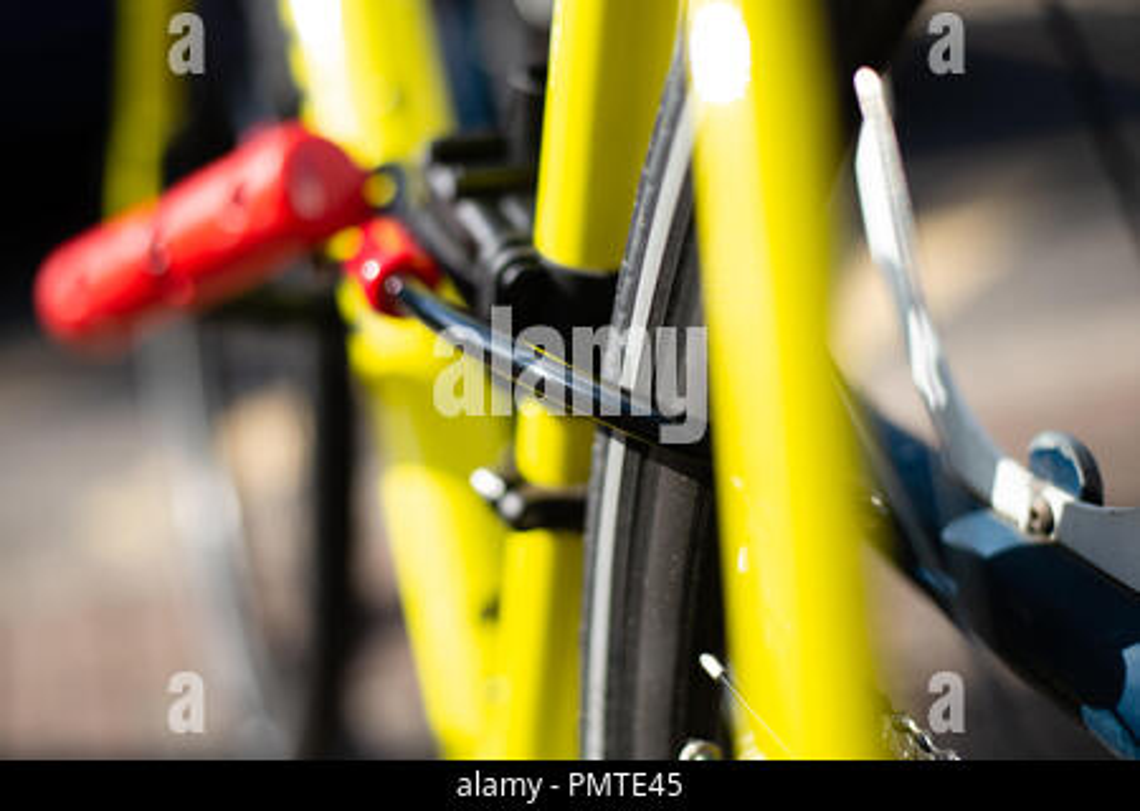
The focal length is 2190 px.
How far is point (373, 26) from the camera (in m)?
0.88
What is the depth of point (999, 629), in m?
0.67
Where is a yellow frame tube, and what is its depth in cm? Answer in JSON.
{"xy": [540, 604], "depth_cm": 71.9}
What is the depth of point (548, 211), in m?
0.67
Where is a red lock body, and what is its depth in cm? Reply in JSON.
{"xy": [203, 236], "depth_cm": 83.0}
